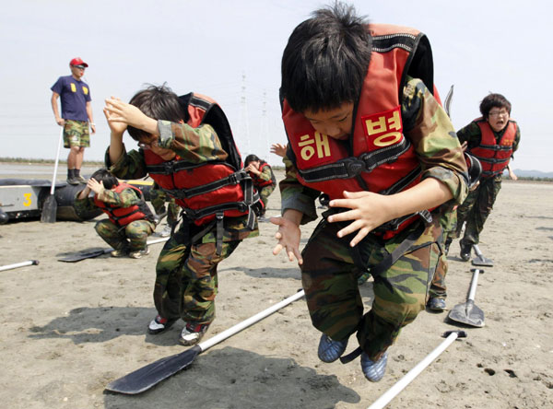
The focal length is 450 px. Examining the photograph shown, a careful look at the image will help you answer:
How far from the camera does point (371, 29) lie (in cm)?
202

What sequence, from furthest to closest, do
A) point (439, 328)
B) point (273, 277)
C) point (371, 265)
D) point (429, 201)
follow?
point (273, 277) → point (439, 328) → point (371, 265) → point (429, 201)

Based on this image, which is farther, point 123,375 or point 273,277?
point 273,277

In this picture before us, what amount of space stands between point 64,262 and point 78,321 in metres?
2.20

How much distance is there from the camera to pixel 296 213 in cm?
239

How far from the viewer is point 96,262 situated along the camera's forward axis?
5816mm

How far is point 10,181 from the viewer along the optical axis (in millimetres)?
8773

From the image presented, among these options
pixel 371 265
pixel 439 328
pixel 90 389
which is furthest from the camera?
pixel 439 328

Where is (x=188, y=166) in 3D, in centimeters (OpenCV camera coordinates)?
(-64, -28, 329)

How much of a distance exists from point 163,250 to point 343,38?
2.38 m

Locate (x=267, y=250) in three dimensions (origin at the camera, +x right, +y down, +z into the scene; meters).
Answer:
(-0.13, 0.68, 6.73)

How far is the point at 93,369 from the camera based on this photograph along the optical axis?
9.58 ft

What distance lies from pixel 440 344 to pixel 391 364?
510mm

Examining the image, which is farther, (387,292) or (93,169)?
(93,169)

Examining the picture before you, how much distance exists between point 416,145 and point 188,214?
203 cm

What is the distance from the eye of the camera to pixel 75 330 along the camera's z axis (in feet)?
11.7

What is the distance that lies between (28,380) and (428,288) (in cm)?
240

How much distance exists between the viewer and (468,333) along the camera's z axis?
3.59m

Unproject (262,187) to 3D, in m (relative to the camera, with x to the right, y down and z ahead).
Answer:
(-0.26, -0.32, 8.35)

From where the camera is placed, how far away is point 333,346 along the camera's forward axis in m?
2.56

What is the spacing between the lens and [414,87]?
2.01 m

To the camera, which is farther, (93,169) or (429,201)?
(93,169)

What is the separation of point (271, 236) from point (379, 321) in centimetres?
560
